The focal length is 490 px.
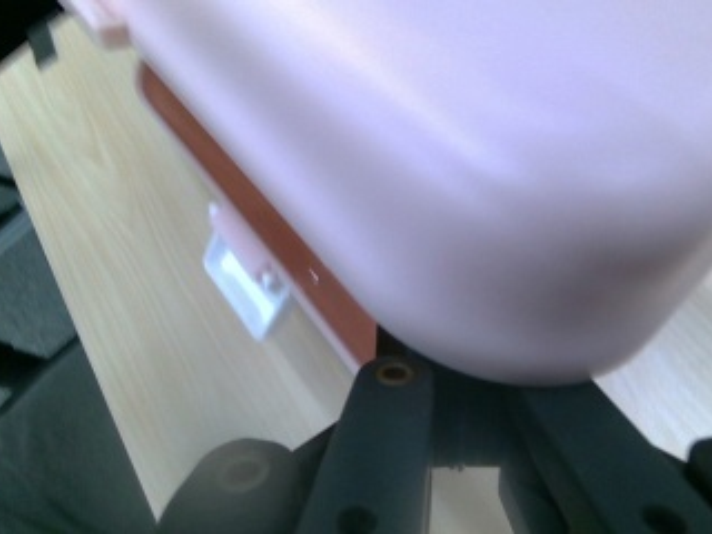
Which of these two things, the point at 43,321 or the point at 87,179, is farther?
the point at 43,321

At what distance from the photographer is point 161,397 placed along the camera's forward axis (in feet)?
1.043

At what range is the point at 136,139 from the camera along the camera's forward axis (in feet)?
1.273

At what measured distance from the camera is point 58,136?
41.7 centimetres

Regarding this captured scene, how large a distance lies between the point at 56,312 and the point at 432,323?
53.40 inches

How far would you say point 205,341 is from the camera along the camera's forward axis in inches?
12.54

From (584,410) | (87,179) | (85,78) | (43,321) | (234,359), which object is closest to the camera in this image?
(584,410)

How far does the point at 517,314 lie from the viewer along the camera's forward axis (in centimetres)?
8.0

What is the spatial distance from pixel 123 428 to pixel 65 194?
0.192 meters

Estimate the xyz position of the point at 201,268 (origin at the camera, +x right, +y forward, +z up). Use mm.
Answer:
(-102, 335, -1)

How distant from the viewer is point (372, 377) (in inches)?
2.90

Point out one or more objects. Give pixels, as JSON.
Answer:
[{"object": "box", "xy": [254, 216]}, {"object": "lid", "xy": [488, 167]}, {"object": "clasp", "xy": [248, 281]}]

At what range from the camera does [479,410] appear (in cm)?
8.2

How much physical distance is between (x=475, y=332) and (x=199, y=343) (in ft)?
0.879

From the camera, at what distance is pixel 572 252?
76 millimetres

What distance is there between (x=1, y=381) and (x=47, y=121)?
0.328 m

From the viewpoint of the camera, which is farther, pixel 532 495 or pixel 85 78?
pixel 85 78

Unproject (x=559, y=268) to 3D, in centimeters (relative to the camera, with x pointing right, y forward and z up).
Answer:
(3.4, 7.7, 0.0)
